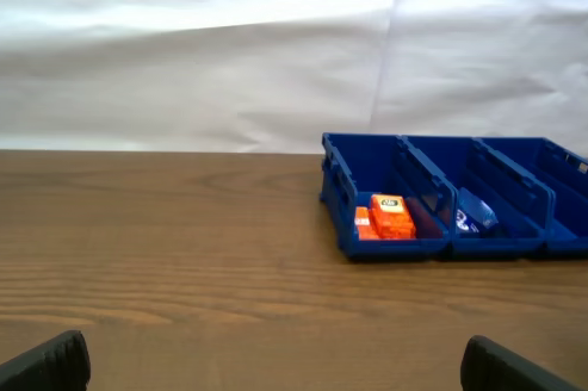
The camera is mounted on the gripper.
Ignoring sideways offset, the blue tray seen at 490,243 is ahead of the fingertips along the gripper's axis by 26.9 centimeters.
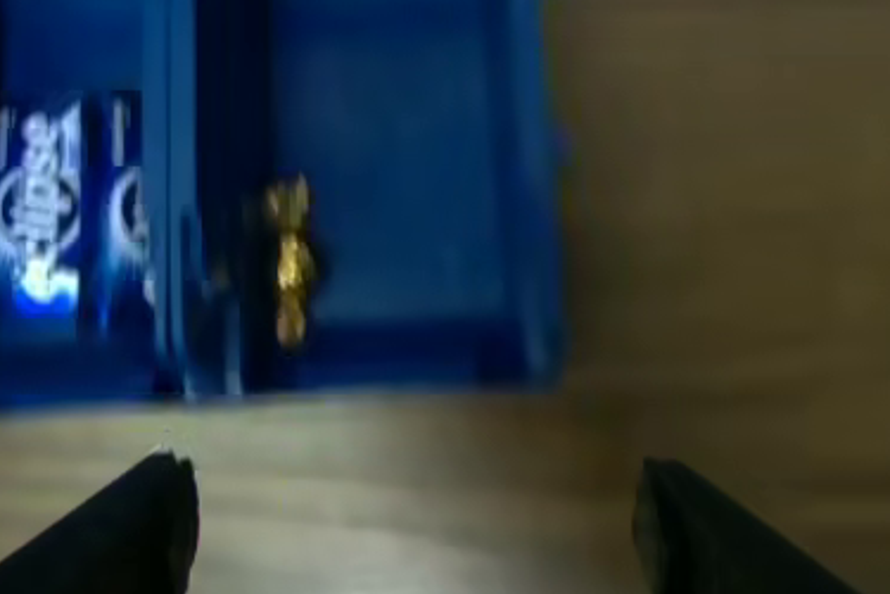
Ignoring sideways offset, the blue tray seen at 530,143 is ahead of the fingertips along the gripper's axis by 11.3 centimeters.
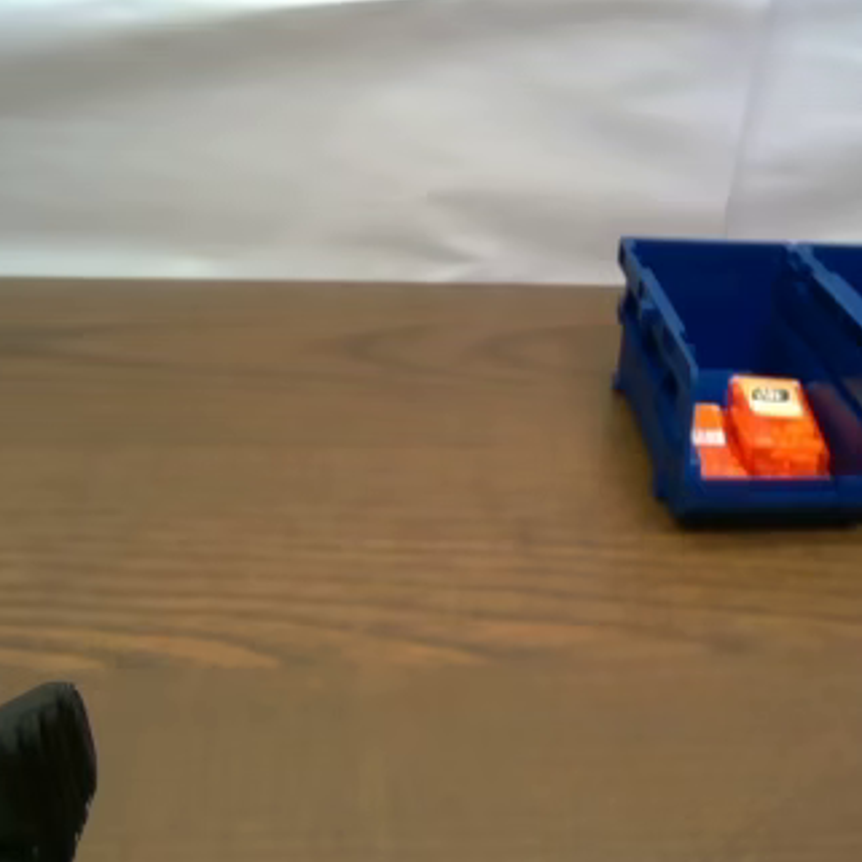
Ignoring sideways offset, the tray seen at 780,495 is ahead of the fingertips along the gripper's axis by 25.6 centimeters.
